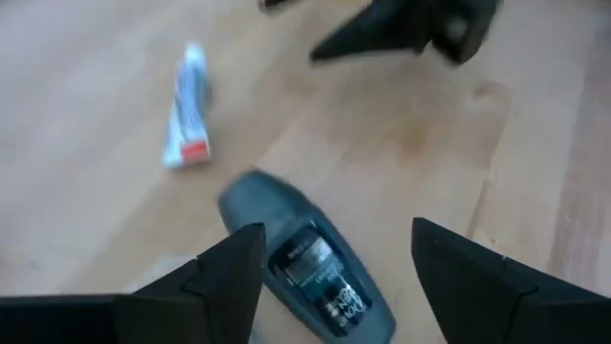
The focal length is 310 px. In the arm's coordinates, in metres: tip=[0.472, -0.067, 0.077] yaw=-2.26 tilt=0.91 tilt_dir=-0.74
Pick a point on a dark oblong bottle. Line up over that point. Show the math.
Dark oblong bottle: pixel (307, 262)
Spot straight below the gripper: (326, 259)
Offset right in the picture: about -0.008 m
Offset up in the picture: about -0.001 m
Picture right, in the arm's axes = (cos(yaw), sin(yaw)) = (cos(-2.26), sin(-2.26)) = (-0.636, -0.772)
Picture up, in the arm's axes = (-sin(yaw), cos(yaw)) = (0.772, -0.636)
Move = offset right * picture right + offset up * picture up = -0.008 * (-0.636, -0.772) + (-0.001) * (0.772, -0.636) = (0.004, 0.007) m
Goal = tip + move = (0.472, -0.067) + (0.004, 0.007) = (0.476, -0.060) m
Distance to move = sqrt(0.004^2 + 0.007^2) = 0.008 m
Already lined up (within 0.02 m)? 0.008 < 0.02, so yes
